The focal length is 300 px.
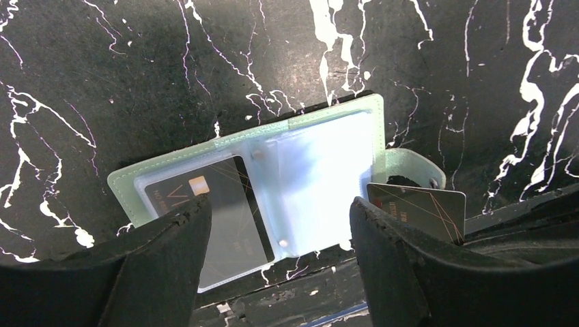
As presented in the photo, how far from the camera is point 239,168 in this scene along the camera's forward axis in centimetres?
16.6

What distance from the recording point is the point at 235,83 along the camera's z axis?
0.504ft

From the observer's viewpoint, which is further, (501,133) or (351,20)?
(501,133)

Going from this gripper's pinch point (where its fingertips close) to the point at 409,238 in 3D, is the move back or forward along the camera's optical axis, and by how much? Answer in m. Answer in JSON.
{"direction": "back", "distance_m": 0.061}

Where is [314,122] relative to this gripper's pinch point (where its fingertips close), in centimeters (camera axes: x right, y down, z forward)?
(2.0, -4.3, 1.9)

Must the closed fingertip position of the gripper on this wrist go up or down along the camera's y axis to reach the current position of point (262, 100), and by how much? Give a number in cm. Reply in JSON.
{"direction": "up", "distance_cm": 5.4}

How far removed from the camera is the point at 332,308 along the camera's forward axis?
0.879ft

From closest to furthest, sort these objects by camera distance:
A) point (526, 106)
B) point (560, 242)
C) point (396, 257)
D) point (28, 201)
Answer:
point (396, 257), point (560, 242), point (28, 201), point (526, 106)

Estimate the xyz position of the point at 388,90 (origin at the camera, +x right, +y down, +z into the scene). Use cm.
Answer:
(6.3, -4.5, 17.7)

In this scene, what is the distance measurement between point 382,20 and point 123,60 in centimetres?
13.2

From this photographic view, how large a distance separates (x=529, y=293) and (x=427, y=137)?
17.2 centimetres

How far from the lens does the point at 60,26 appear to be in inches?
4.91

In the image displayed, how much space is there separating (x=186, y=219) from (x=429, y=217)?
0.14 m

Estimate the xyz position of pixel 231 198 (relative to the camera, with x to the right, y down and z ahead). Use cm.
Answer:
(-3.1, 1.9, 17.3)

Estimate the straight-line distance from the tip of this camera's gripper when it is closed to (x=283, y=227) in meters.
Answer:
0.05

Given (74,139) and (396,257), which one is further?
(74,139)

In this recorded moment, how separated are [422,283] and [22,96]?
0.577 feet

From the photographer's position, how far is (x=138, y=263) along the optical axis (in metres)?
0.08

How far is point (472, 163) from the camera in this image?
0.733 feet

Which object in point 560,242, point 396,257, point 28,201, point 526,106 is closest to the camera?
point 396,257

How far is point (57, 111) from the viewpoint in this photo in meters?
0.14

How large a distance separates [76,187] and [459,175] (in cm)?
25.7

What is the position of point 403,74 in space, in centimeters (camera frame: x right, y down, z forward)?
(7.1, -5.5, 17.5)

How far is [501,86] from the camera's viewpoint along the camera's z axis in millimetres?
197

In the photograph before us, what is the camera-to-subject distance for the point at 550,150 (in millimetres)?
238
